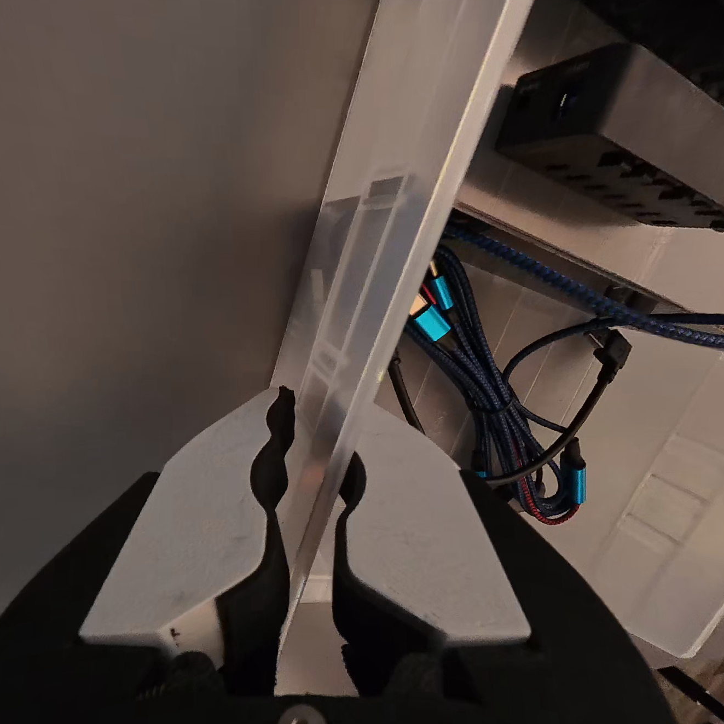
<question>Which of the point at x=422, y=59 or the point at x=29, y=349 is the shorter distance from the camera?</question>
<answer>the point at x=422, y=59</answer>
<question>Give me the depth of the point at x=360, y=285. Answer in inches.</question>
<answer>4.5 in</answer>
<question>Depth estimate for the point at x=705, y=435, please. Answer in inches.</question>
<answer>10.3 in</answer>
<question>Quick check: how far is the point at x=422, y=59 from the point at x=8, y=21? Answer in inches.</question>
<answer>4.5 in</answer>
<question>How far off is the point at x=8, y=21 from whoever took this picture? Answer in inches.</question>
<answer>5.0 in</answer>
